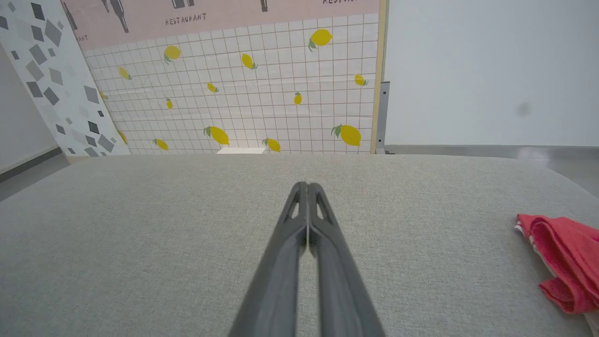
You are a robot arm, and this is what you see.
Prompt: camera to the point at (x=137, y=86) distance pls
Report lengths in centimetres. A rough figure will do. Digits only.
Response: 103

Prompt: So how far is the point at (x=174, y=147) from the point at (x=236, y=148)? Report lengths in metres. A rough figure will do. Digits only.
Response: 0.34

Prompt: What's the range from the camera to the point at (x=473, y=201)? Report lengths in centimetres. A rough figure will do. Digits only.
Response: 30

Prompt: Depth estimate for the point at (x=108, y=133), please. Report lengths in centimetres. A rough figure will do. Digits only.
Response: 121

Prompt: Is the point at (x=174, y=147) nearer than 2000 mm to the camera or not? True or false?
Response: True.

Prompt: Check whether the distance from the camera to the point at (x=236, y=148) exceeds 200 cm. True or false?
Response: False.

